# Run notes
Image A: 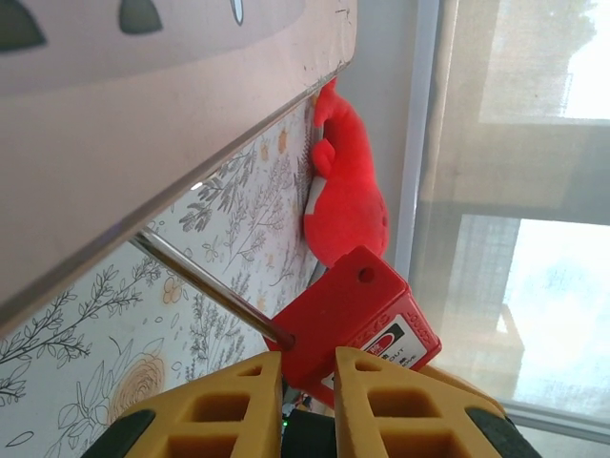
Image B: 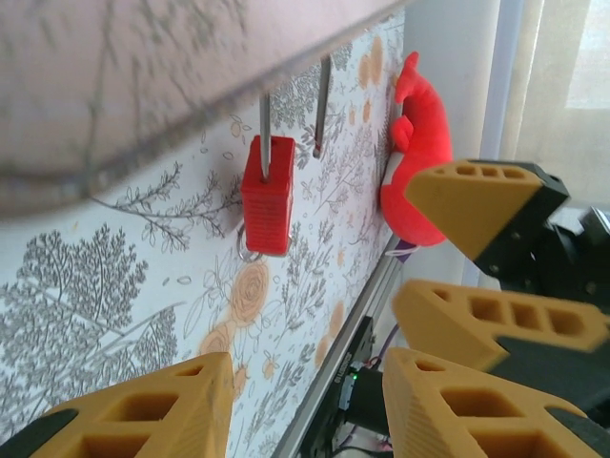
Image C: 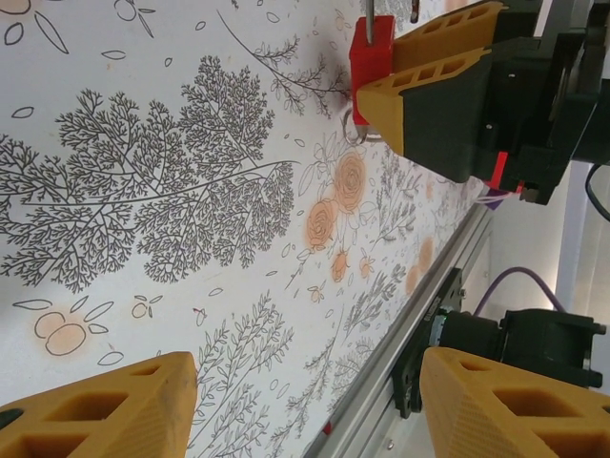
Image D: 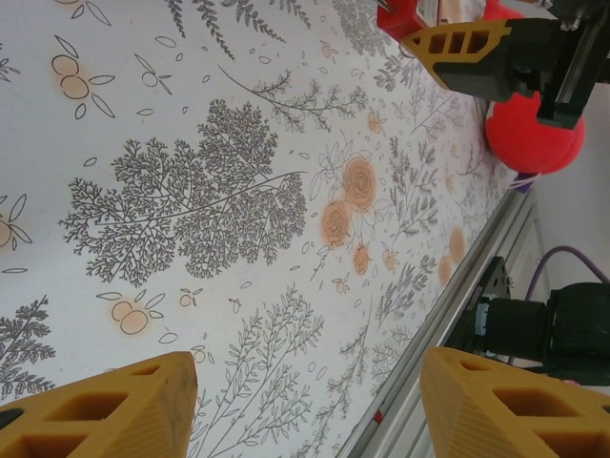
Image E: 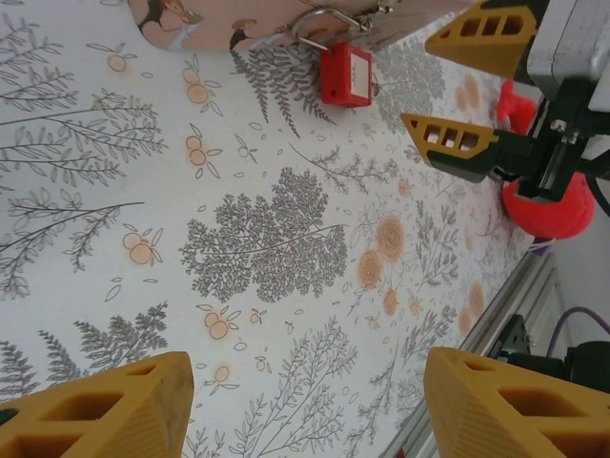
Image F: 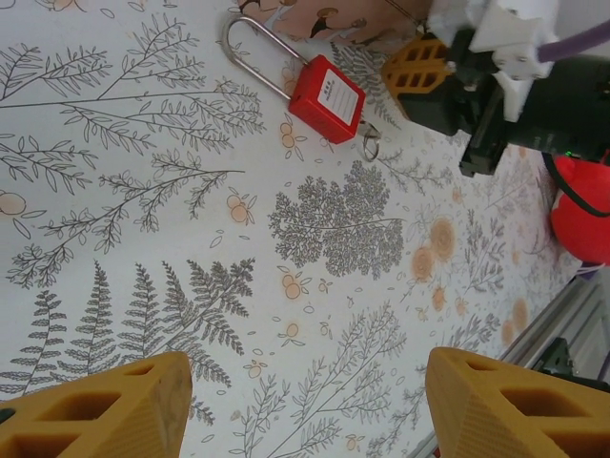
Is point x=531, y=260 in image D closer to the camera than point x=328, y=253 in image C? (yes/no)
No.
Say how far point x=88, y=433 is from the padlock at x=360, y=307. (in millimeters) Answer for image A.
Approximately 132 millimetres.
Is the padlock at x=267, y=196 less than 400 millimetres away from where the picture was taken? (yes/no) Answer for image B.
Yes.
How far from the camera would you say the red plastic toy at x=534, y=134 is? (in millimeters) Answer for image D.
Approximately 420 millimetres.
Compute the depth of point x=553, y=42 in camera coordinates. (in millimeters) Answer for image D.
Approximately 159 millimetres.
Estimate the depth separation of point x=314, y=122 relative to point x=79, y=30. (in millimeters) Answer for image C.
Approximately 97 millimetres.
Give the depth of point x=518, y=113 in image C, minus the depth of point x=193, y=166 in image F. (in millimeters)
-48 millimetres.
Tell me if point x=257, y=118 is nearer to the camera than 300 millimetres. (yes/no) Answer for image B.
Yes.
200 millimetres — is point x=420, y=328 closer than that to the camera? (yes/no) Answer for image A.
Yes.
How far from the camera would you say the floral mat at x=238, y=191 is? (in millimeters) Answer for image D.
Approximately 198 millimetres.
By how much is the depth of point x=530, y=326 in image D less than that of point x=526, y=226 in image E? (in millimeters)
126 millimetres.
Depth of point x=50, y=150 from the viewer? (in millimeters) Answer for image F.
Approximately 163 millimetres.
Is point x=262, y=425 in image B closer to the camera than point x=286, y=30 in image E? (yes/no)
No.
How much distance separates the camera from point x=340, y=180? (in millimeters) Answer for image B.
Approximately 333 millimetres.
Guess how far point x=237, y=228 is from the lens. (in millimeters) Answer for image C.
Approximately 170 millimetres.
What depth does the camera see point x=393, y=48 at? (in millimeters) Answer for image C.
Approximately 202 millimetres.
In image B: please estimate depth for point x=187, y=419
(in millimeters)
Approximately 62 millimetres.
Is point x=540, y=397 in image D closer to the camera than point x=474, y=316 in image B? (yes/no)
Yes.
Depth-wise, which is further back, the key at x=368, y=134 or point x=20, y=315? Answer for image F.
The key at x=368, y=134.
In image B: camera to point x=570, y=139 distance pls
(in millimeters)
Approximately 545 millimetres.
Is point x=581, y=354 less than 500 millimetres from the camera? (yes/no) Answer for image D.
Yes.
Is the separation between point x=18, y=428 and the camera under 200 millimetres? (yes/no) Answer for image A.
Yes.
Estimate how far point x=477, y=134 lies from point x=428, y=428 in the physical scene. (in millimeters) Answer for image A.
Approximately 588 millimetres.
